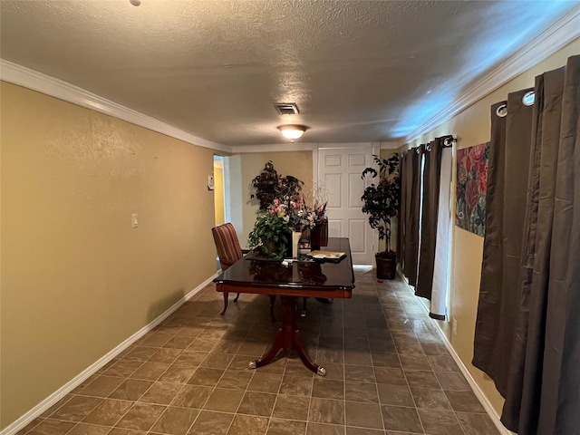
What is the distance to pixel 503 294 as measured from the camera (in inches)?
63.5

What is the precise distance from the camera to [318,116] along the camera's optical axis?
3014 millimetres

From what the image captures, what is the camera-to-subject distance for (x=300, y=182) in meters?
5.32

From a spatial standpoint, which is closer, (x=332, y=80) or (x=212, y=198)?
(x=332, y=80)

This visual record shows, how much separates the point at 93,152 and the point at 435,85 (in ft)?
8.53

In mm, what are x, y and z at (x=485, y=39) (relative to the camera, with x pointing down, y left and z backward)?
(-845, -927, -1433)

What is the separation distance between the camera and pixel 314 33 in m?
1.37

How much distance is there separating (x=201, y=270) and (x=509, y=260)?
12.1 feet

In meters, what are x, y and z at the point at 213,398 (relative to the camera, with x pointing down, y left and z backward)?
(1.24, 0.53, -2.08)

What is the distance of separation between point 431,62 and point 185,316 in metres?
3.27

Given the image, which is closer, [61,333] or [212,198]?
[61,333]

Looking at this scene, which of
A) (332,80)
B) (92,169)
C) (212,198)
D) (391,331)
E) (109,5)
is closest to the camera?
(109,5)

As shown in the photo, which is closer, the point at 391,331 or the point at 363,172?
the point at 391,331

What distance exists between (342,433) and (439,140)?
234 cm

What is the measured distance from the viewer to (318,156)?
17.2 ft

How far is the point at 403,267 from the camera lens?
3.99 meters

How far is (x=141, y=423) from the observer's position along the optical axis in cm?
186

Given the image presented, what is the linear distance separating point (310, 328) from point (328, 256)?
82 cm

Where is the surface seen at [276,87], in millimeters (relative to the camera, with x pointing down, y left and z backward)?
(-910, 92, -2111)

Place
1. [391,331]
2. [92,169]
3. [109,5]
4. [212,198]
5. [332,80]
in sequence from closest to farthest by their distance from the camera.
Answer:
[109,5]
[332,80]
[92,169]
[391,331]
[212,198]

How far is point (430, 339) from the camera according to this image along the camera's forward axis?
2822mm

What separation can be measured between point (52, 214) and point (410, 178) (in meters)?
3.48

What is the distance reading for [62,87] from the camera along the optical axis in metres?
2.03
